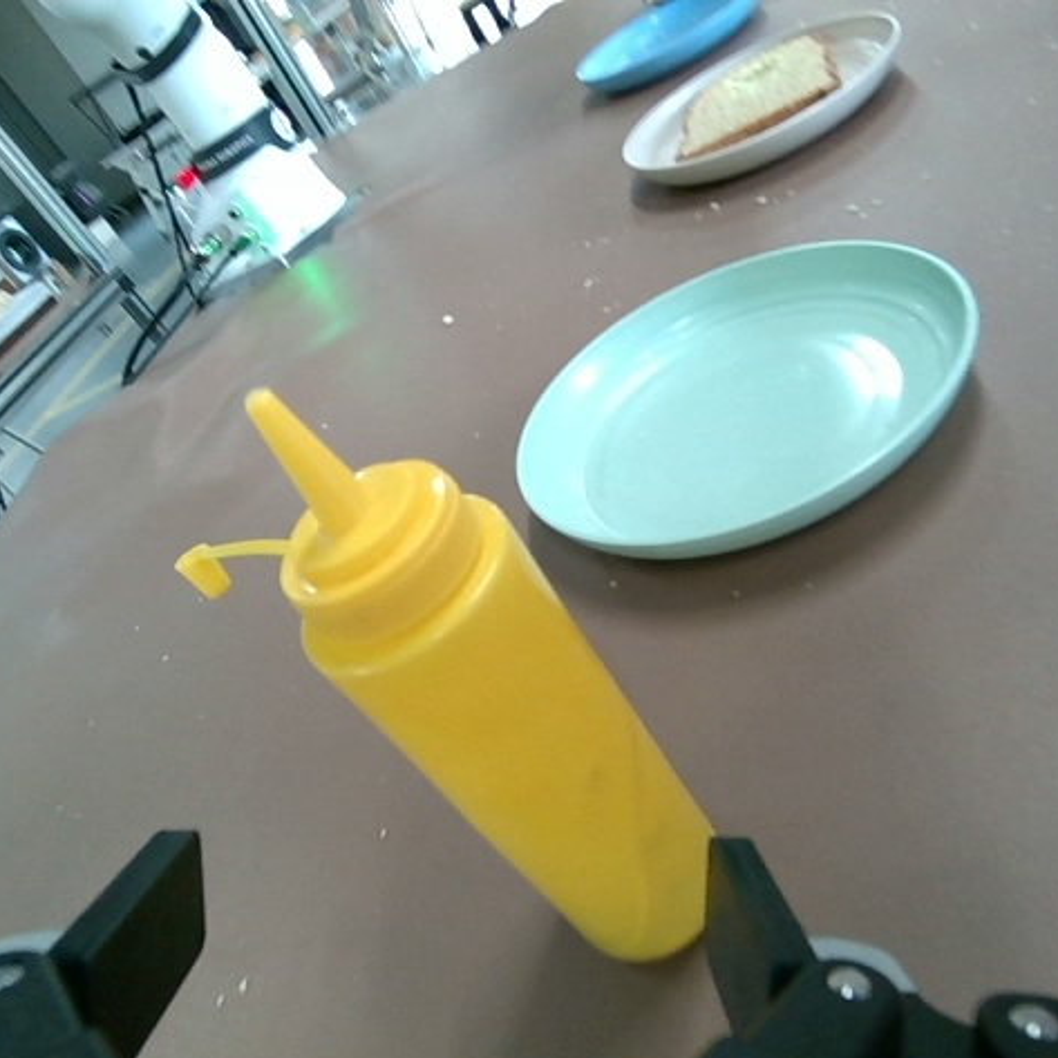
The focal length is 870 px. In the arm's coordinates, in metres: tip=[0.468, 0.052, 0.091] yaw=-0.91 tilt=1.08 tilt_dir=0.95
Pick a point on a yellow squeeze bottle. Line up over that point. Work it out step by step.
Yellow squeeze bottle: at (470, 672)
Spot straight below the gripper: (665, 1039)
Offset right in the image ~ 0.014 m (measured parallel to the ground, though from here the point appears left of the landing spot)
Offset up in the image ~ 0.022 m
Image right, in the arm's axes = (cos(yaw), sin(yaw)) = (cos(-0.91), sin(-0.91)) = (0.614, -0.790)
Image up, in the arm's axes = (-sin(yaw), cos(yaw)) = (0.790, 0.614)
Move = offset right * image right + offset up * image up = 0.014 * (0.614, -0.790) + 0.022 * (0.790, 0.614) = (0.026, 0.002) m
New position = tip + move = (0.468, 0.052) + (0.026, 0.002) = (0.494, 0.054) m
Length of the move = sqrt(0.026**2 + 0.002**2) = 0.026 m
Lined up before the move (within 0.02 m)? 0.026 >= 0.02, so no
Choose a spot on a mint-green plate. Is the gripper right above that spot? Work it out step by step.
Mint-green plate: at (763, 392)
Spot straight below the gripper: (665, 1039)
Offset right in the image ~ 0.088 m
Offset up in the image ~ 0.251 m
Image right, in the arm's axes = (cos(yaw), sin(yaw)) = (cos(-0.91), sin(-0.91)) = (0.614, -0.790)
Image up, in the arm's axes = (-sin(yaw), cos(yaw)) = (0.790, 0.614)
Move = offset right * image right + offset up * image up = 0.088 * (0.614, -0.790) + 0.251 * (0.790, 0.614) = (0.252, 0.085) m
New position = tip + move = (0.468, 0.052) + (0.252, 0.085) = (0.720, 0.137) m
Length of the move = sqrt(0.252**2 + 0.085**2) = 0.266 m
Lined up (within 0.02 m)? 0.266 >= 0.02, so no
